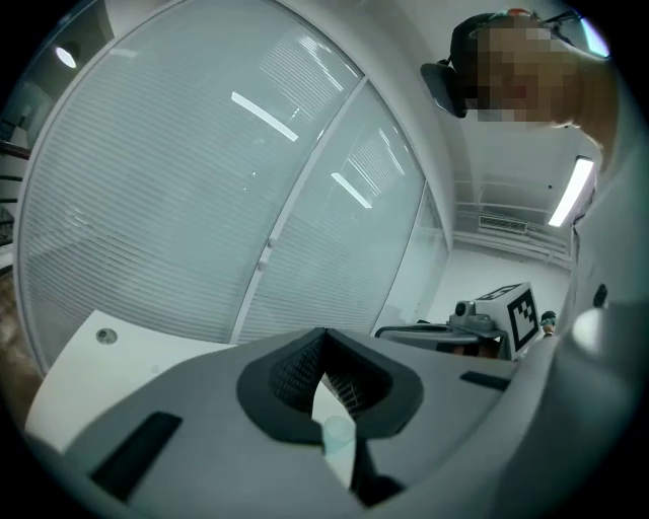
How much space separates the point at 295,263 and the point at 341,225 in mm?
311

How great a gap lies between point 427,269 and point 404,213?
2.967ft

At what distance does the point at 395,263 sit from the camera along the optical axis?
3.984ft

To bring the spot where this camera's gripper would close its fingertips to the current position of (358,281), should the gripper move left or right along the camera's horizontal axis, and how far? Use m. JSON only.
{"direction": "right", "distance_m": 0.208}

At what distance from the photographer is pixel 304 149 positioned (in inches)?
22.78

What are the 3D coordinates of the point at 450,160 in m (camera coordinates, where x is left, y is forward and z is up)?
(-1.866, 1.657, 1.441)

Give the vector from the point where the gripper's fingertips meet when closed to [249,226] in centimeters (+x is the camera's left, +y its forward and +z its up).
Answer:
(28.6, 42.1, 16.9)

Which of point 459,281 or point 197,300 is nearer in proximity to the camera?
point 197,300

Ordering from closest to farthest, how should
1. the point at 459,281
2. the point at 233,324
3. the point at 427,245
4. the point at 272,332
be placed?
the point at 233,324 < the point at 272,332 < the point at 427,245 < the point at 459,281

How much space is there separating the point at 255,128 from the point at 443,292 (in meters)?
2.839

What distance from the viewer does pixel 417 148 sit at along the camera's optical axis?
1.050 meters

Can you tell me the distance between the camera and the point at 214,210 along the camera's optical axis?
44.2cm

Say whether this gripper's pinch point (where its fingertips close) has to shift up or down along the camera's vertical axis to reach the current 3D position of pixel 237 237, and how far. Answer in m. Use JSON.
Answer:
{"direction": "up", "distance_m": 0.126}

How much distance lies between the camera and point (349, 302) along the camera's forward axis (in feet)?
3.121

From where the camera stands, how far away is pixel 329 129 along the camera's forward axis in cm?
61.4

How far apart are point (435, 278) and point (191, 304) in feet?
8.419

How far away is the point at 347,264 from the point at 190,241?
2.430 ft

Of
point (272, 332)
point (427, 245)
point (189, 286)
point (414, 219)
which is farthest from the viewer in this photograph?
point (427, 245)

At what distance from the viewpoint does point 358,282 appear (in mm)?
961

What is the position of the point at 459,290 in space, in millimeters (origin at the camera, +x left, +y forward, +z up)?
(-2082, 1883, -508)

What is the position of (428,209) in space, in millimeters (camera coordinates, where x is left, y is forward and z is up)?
(-1092, 1396, 510)

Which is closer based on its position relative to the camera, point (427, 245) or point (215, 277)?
point (215, 277)

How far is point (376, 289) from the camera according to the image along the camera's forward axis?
1.121m

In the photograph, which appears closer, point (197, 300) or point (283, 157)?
point (197, 300)

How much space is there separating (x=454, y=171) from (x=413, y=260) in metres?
1.803

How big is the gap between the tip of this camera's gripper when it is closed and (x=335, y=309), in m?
0.823

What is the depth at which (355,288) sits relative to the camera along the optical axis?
95.9cm
